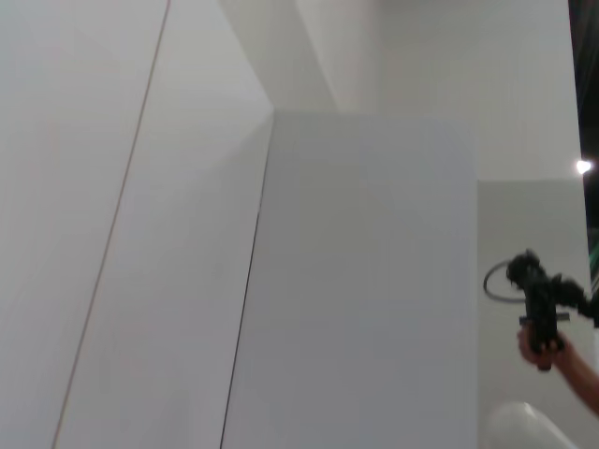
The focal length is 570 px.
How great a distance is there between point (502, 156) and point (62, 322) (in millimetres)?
1901

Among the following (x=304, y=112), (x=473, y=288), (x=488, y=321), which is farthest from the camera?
(x=488, y=321)

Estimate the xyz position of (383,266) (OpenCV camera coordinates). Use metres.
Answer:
(0.157, 0.067, 0.996)

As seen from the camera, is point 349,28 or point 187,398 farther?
point 349,28

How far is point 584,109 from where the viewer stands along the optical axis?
4.790 m

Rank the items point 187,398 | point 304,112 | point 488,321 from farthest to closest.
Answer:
point 488,321
point 304,112
point 187,398

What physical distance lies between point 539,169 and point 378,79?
0.787 metres

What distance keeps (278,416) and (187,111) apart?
50.4 cm

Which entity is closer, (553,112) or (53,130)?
(53,130)

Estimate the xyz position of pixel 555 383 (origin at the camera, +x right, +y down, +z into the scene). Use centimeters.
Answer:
(81.3, 48.6, 178.7)

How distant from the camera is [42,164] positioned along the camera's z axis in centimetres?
54.4

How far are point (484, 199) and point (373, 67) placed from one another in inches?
29.62

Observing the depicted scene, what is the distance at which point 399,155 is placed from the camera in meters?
1.077

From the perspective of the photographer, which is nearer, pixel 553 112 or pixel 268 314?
pixel 268 314

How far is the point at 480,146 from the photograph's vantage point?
2.189m

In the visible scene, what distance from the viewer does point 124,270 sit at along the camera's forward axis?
669 millimetres

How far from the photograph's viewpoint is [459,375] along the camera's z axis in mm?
903

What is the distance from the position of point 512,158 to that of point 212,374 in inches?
63.70

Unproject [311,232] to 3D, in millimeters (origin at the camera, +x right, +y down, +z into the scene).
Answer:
(33, 9, 1046)

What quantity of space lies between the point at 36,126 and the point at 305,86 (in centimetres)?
98.8

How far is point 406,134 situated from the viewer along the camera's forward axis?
109.3 centimetres

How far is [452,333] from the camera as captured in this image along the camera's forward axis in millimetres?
930

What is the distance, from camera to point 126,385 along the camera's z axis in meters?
0.673
